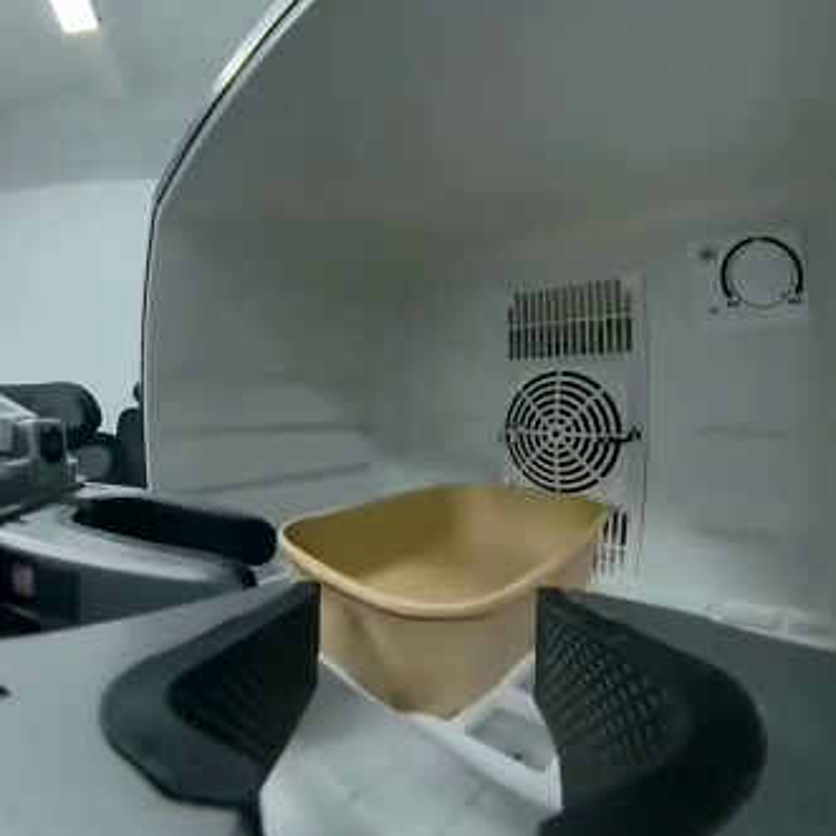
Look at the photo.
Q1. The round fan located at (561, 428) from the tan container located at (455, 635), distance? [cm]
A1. 16.5cm.

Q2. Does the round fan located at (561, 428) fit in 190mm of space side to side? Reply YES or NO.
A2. YES.

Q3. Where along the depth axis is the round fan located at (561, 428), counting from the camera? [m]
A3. 0.242m.

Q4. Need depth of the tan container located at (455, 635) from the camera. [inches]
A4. 4.4in.

